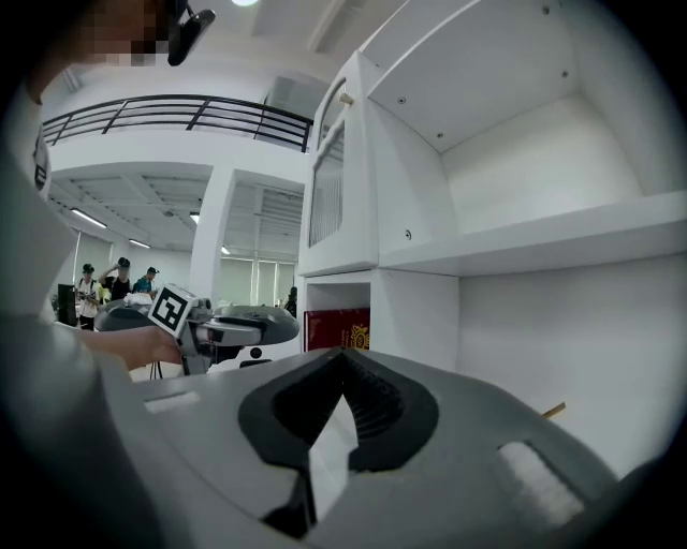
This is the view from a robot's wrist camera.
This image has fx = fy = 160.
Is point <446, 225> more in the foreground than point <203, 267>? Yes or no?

yes

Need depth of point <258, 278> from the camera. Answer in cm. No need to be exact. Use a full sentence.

The camera sees point <258, 278> at a depth of 499 centimeters.

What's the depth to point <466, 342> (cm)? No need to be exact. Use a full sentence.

Point <466, 342> appears at a camera distance of 27 centimeters.

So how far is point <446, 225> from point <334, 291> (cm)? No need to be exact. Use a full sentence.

The vector from point <446, 225> to point <334, 291> has a length of 31 centimeters.

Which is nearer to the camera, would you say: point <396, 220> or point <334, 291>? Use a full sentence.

Of point <396, 220> and point <334, 291>, the shallower in depth is point <396, 220>.

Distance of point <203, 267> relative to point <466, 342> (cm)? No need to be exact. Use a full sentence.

The segment joining point <466, 342> and point <203, 267> has a length of 167 centimeters.

